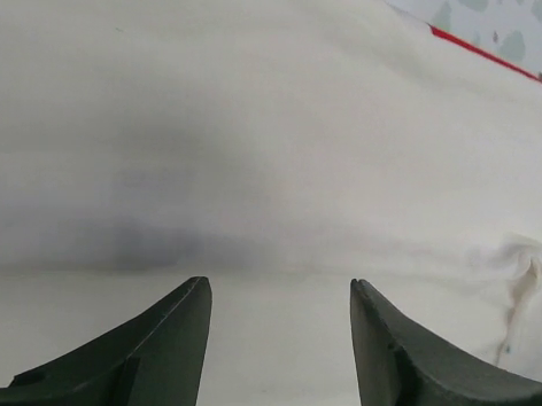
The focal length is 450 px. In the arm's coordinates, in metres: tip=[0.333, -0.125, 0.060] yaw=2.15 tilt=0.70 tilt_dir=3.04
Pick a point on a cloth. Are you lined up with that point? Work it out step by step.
Cloth: pixel (152, 99)
Going straight down, the gripper lands at: (226, 236)
Error right in the image ≈ -0.026 m
Error up in the image ≈ 0.057 m
Image right, in the arm's axes = (cos(yaw), sin(yaw)) = (cos(2.15), sin(2.15)) = (-0.547, 0.837)
Image up, in the arm's axes = (-sin(yaw), cos(yaw)) = (-0.837, -0.547)
Move = error right × image right + error up × image up = -0.026 × (-0.547, 0.837) + 0.057 × (-0.837, -0.547) = (-0.033, -0.053) m
Target = tip + move = (0.333, -0.125) + (-0.033, -0.053) = (0.300, -0.178) m
Distance to move = √((-0.033)² + (-0.053)²) = 0.062 m
Lined up (within 0.02 m)? 0.062 ≥ 0.02, so no
